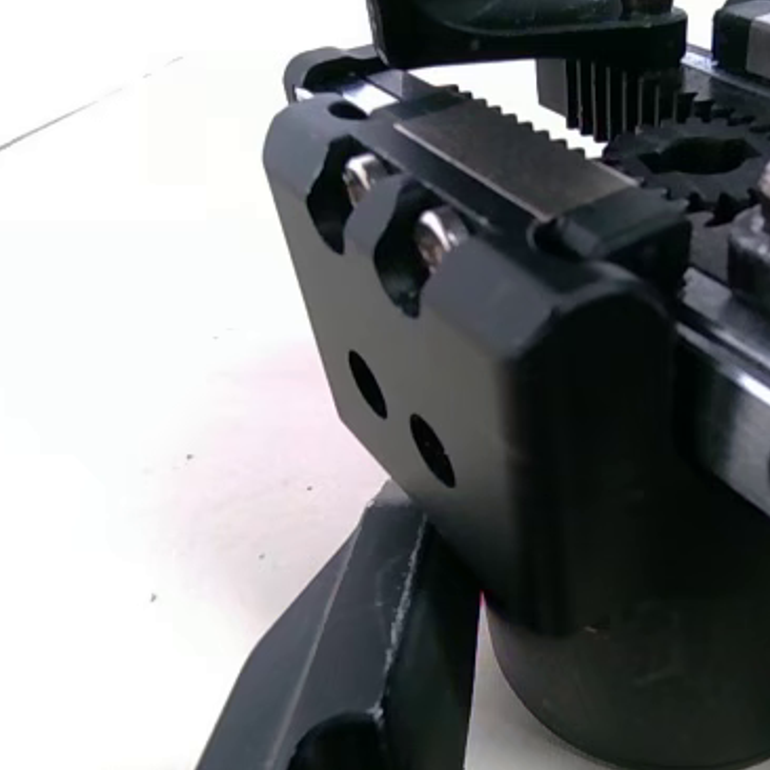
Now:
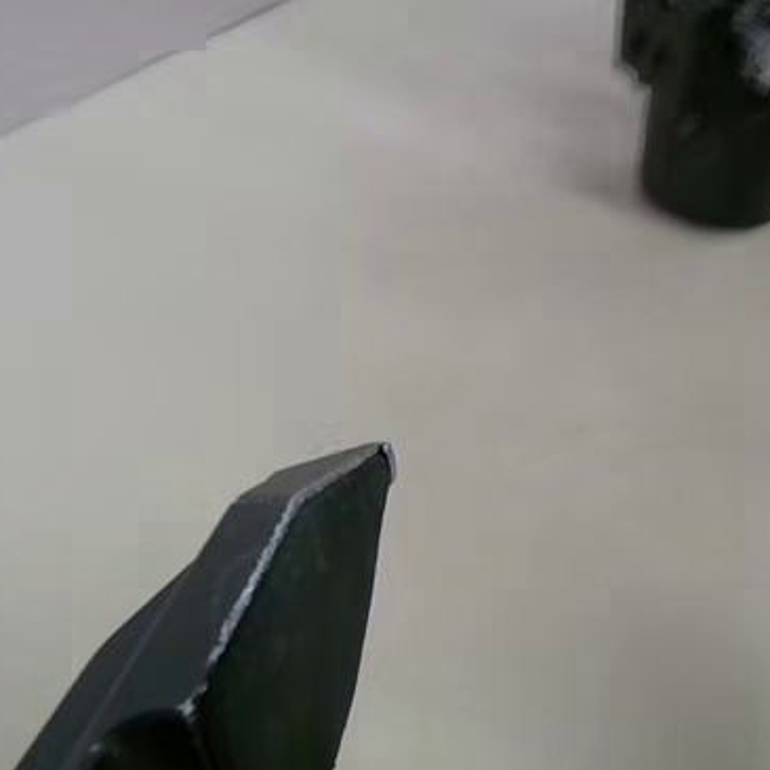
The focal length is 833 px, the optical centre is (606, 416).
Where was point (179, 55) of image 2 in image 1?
out of view
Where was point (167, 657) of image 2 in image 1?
on the gripper
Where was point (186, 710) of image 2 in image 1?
on the gripper
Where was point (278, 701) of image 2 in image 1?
on the gripper
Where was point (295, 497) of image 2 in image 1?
on the gripper
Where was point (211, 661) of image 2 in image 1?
on the gripper
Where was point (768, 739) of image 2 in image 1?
out of view
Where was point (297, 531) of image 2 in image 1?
on the gripper
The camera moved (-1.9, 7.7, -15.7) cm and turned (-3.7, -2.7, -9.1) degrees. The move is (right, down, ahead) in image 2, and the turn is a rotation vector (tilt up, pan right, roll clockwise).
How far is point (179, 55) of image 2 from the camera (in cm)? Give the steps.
Same point in image 1: out of view, so can't triangulate
Depth ≈ 32.1 cm
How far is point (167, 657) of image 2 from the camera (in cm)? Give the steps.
Same point in image 1: it moves with the camera, so can't triangulate
Depth ≈ 6.0 cm
